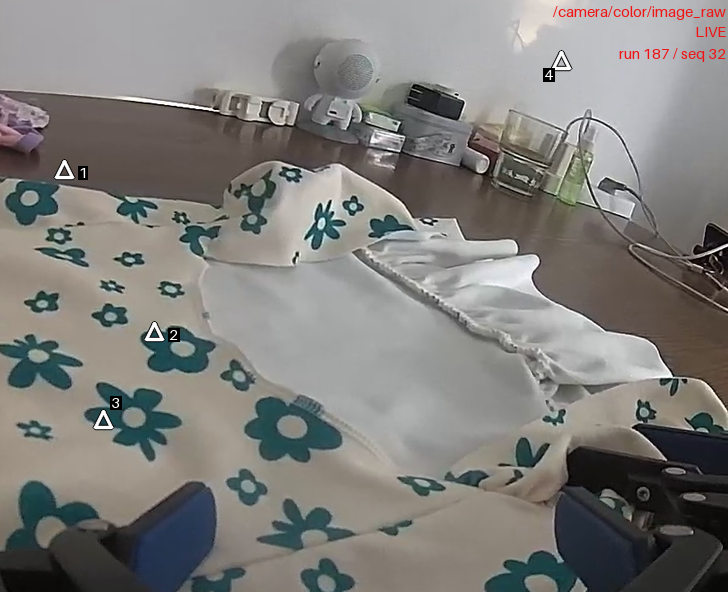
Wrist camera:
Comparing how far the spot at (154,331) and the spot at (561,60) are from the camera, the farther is the spot at (561,60).
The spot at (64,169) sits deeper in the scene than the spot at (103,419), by 8.3 inches.
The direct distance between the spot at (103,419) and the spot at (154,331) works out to 2.4 inches.
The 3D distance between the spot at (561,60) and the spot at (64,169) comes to 33.4 inches.
